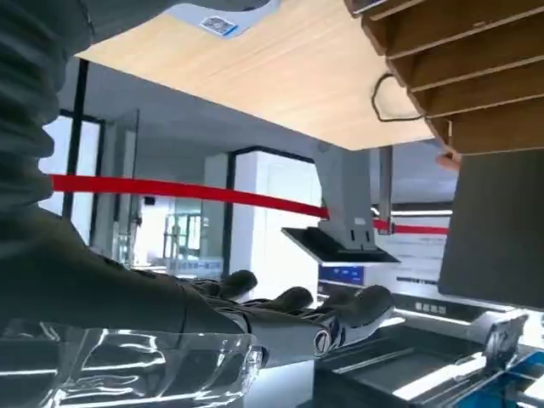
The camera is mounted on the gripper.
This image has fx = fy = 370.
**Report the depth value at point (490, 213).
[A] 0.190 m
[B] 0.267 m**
B

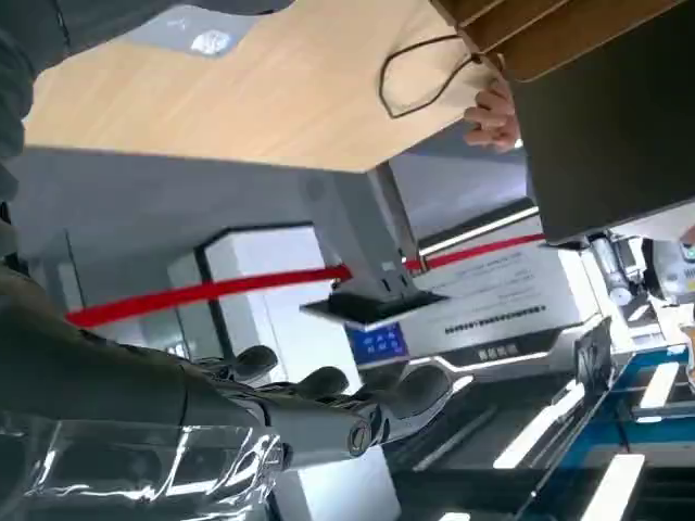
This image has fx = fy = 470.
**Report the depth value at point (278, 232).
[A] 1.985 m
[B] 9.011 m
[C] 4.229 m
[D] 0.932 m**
C

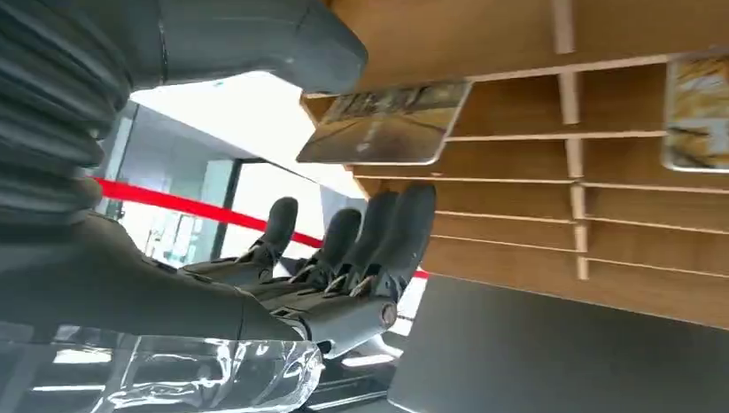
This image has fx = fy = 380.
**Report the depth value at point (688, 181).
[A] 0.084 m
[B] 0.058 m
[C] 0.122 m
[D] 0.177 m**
C

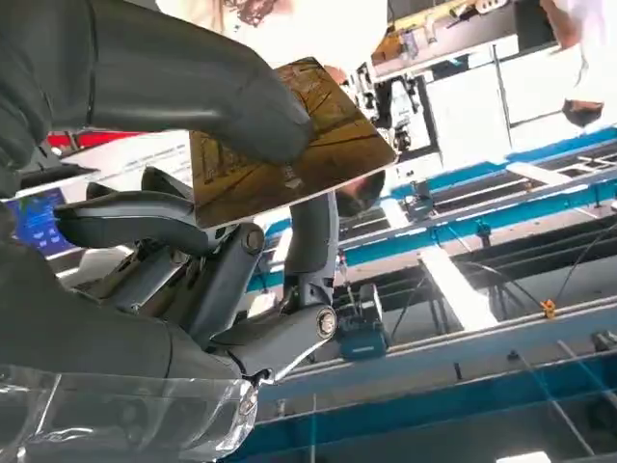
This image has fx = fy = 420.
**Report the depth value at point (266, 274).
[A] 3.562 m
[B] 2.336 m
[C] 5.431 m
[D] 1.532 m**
C

